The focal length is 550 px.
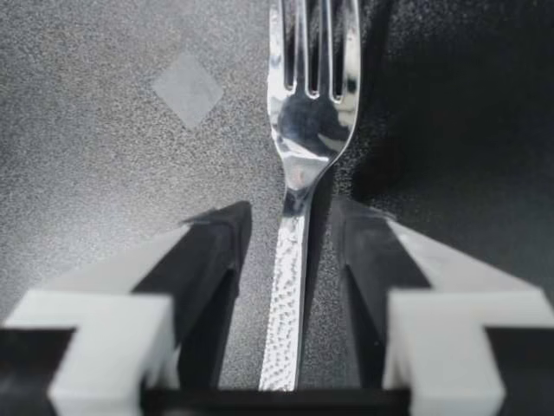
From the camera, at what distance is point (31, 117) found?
180 mm

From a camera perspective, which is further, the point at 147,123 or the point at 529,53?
the point at 147,123

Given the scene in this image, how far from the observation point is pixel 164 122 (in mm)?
165

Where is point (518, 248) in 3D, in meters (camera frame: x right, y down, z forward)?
(0.065, 0.009, 0.147)

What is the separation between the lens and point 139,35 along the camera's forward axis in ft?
0.500

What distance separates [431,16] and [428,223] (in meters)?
0.054

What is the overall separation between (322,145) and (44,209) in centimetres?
11.2

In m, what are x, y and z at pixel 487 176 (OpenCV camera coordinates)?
(0.054, -0.010, 0.141)

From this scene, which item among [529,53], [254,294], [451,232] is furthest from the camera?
[254,294]

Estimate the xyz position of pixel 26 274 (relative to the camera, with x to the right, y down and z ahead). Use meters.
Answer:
(-0.099, 0.023, 0.220)

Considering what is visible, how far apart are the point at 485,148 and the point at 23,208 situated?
15.9 centimetres

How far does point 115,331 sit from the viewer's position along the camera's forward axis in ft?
0.203

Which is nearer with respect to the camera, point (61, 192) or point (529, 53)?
point (529, 53)

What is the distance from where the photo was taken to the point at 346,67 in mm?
133

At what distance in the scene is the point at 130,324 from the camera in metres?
0.063

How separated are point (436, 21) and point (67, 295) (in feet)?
0.334

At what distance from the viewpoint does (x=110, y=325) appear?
63mm

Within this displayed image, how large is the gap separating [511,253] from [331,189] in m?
0.051

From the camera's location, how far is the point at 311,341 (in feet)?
0.603

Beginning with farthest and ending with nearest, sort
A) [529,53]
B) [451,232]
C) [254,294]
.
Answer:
1. [254,294]
2. [451,232]
3. [529,53]

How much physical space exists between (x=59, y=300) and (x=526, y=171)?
4.52 inches

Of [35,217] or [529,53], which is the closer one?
[529,53]

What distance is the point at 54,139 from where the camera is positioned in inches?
7.13
